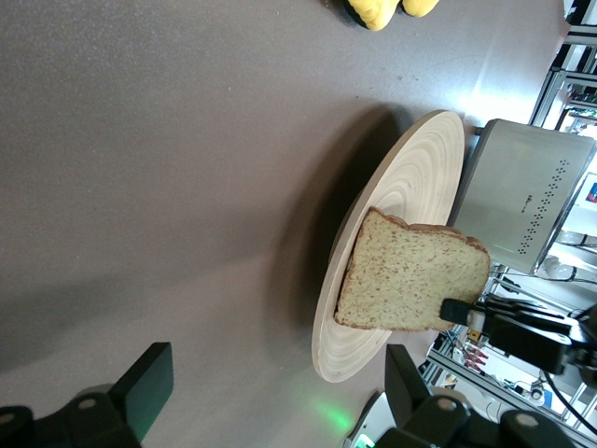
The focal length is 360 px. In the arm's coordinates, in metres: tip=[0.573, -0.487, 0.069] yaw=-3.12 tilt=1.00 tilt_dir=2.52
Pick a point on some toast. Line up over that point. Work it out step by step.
Toast: at (410, 279)
Going straight down, the gripper lands at: (177, 292)
Error right in the picture ≈ 0.177 m
Error up in the picture ≈ -0.084 m (measured parallel to the ground, though from here the point appears above the landing spot)
Picture right, in the arm's axes = (cos(yaw), sin(yaw)) = (cos(-3.12), sin(-3.12)) = (-1.000, -0.022)
Picture up, in the arm's axes = (-sin(yaw), cos(yaw)) = (0.022, -1.000)
Move = error right · picture right + error up · picture up = 0.177 · (-1.000, -0.022) + (-0.084) · (0.022, -1.000) = (-0.179, 0.080) m
Goal = tip + move = (0.573, -0.487) + (-0.179, 0.080) = (0.394, -0.407) m
Length of the move = √((-0.179)² + 0.080²) = 0.196 m
Lined up to begin with (within 0.02 m)? 0.196 ≥ 0.02, so no
